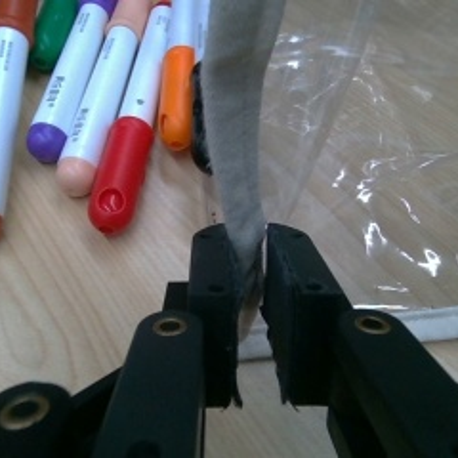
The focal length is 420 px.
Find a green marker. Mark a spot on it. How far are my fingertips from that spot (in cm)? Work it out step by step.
Where the fingertips would meet: pixel (246, 253), depth ≈ 11.2 cm
Green marker: pixel (48, 25), depth ≈ 19.4 cm
Ahead = object depth - fingertip depth = 19.4 - 11.2 = 8.2 cm
Right of the fingertips ≈ -8.6 cm
Down from the fingertips ≈ -10.2 cm
Total distance = sqrt(ahead^2 + right^2 + down^2) = sqrt(8.2^2 + (-8.6)^2 + (-10.2)^2) = 15.7 cm
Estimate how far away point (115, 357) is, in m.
0.131
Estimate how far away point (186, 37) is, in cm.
19.2
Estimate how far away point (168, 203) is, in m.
0.163
